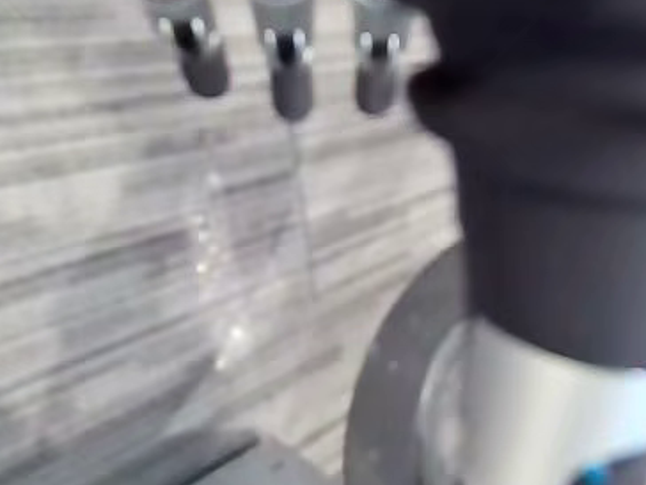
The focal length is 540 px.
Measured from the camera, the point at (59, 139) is 534 mm away.
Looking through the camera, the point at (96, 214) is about 571 mm away.
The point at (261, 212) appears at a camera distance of 709 mm.
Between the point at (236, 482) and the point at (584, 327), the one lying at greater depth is the point at (236, 482).
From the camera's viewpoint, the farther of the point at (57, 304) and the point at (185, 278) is the point at (185, 278).
